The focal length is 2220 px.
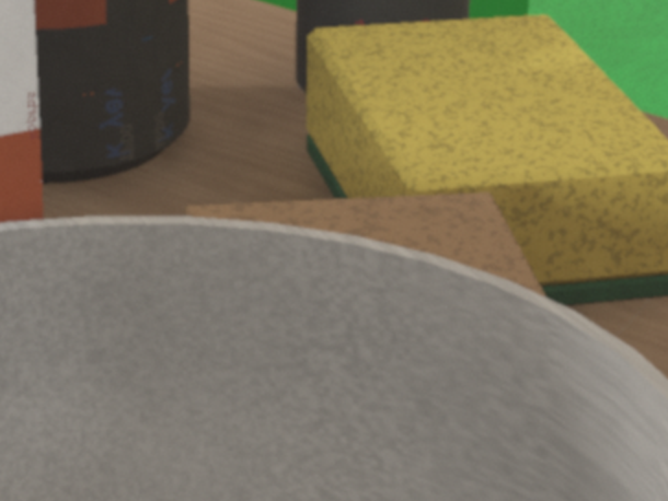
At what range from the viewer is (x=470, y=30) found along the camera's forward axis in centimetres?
63.8

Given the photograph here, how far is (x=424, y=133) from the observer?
567 millimetres

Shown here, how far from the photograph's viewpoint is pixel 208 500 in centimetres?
39.7

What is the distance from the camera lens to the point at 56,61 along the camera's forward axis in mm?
606

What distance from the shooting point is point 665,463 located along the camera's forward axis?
12.83 inches

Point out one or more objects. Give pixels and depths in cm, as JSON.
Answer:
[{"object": "sponge", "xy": [506, 142], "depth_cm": 56.2}]

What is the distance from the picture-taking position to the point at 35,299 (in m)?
0.38

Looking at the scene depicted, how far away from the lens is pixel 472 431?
14.55 inches
